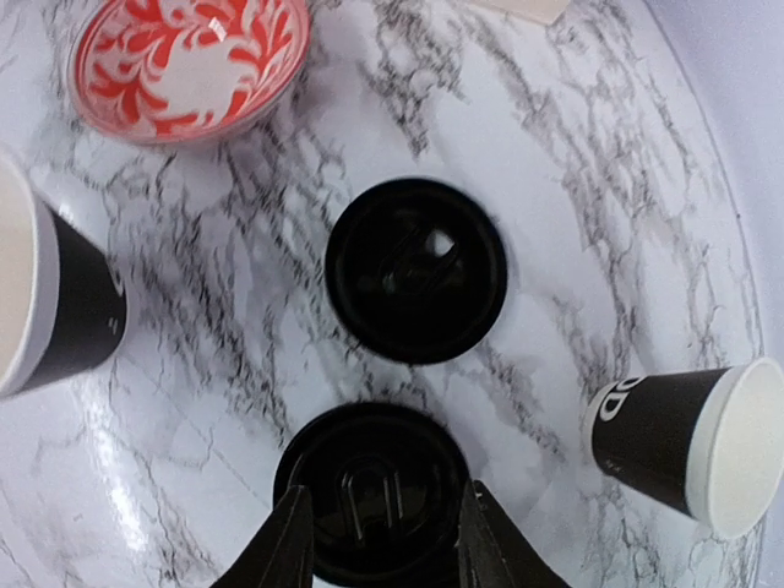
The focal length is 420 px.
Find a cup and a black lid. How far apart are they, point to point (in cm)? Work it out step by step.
Cup: pixel (695, 437), depth ≈ 14.2 cm
Black lid: pixel (414, 268), depth ≈ 21.1 cm
Offset across the image ≈ 14.2 cm
Depth offset = 21.1 - 14.2 = 6.9 cm
Total distance = sqrt(offset across the image^2 + depth offset^2) = sqrt(14.2^2 + 6.9^2) = 15.8 cm
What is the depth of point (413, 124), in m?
0.233
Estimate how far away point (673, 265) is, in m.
0.270
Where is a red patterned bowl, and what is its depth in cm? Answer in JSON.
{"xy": [164, 70], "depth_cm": 18.8}
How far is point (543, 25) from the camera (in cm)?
27.2
